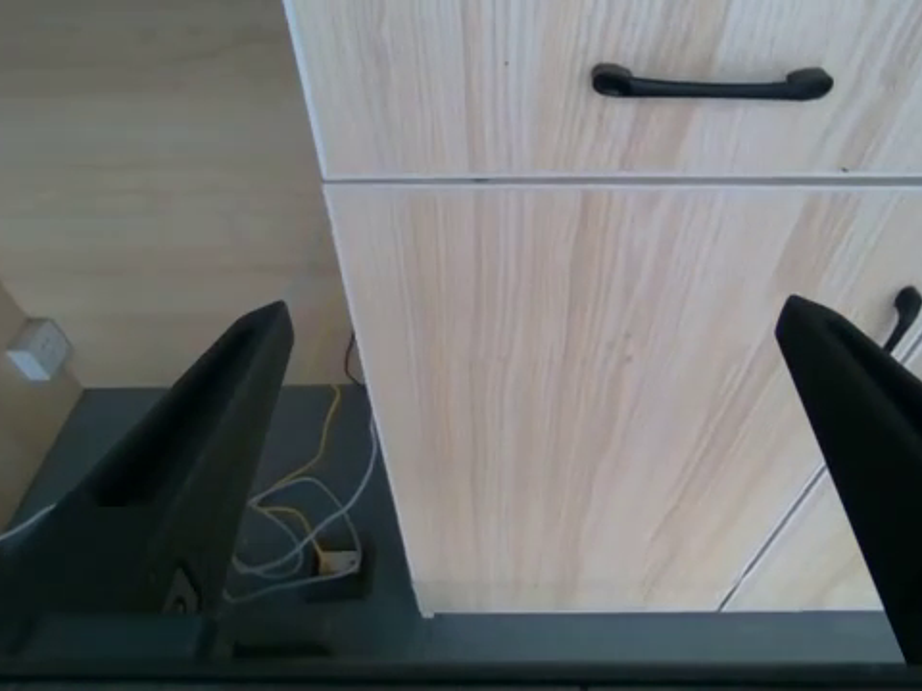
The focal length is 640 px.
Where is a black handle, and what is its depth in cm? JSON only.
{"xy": [709, 85], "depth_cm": 36.3}
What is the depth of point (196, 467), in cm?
8.1
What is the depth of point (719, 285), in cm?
49.4
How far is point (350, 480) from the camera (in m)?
1.10
